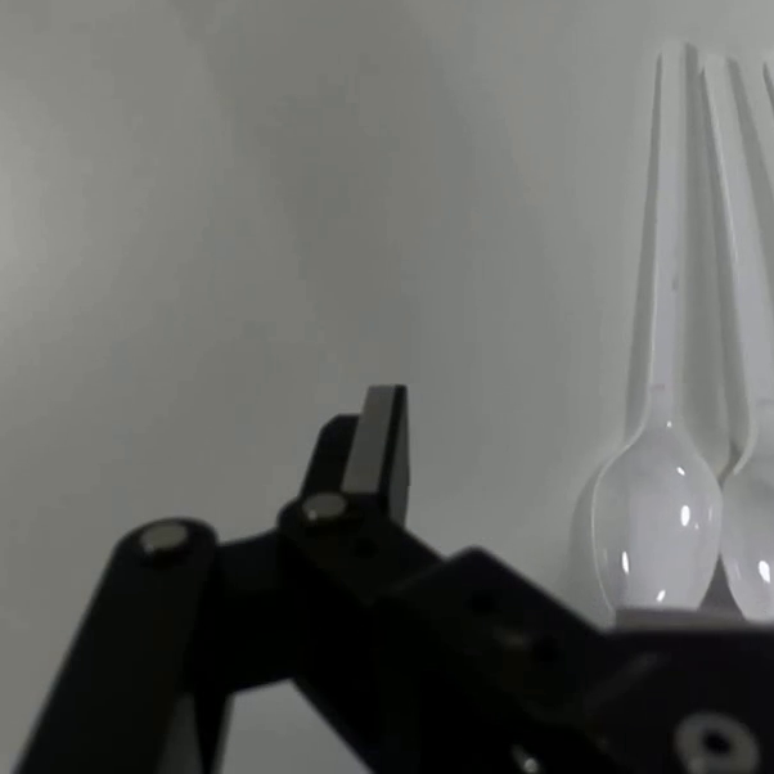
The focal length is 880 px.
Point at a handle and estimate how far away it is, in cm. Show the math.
Position in the image: (747, 280)
Edges: (723, 56), (763, 421)
Size in the image = √((763 - 723)² + (421 - 56)²) = 367 px
True size ≈ 10.2 cm
Depth = focal length · true size / size in the image = 880 · 10.2 / 367 = 24.5 cm
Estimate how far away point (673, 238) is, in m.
0.250
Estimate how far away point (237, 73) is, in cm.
26.8
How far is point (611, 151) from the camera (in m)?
0.250
